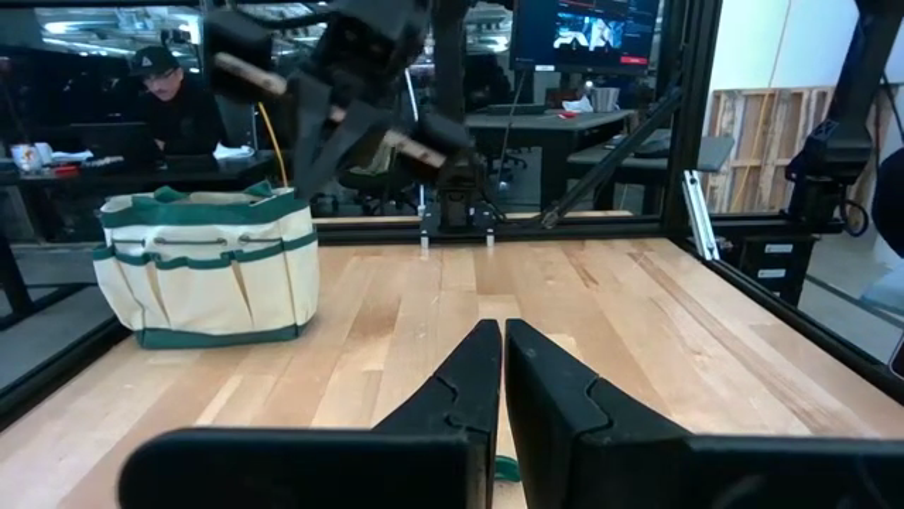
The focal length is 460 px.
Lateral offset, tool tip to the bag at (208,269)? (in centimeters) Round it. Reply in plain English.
24 centimetres left.
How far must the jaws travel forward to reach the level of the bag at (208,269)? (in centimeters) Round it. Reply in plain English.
Still 29 centimetres.
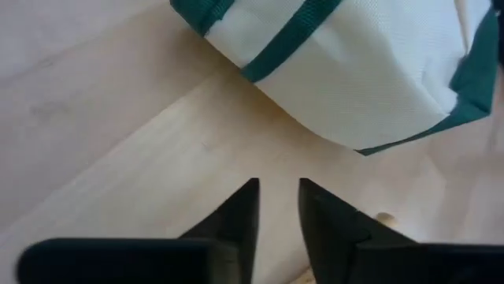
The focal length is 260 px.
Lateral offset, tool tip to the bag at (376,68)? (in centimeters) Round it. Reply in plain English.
4 centimetres right.
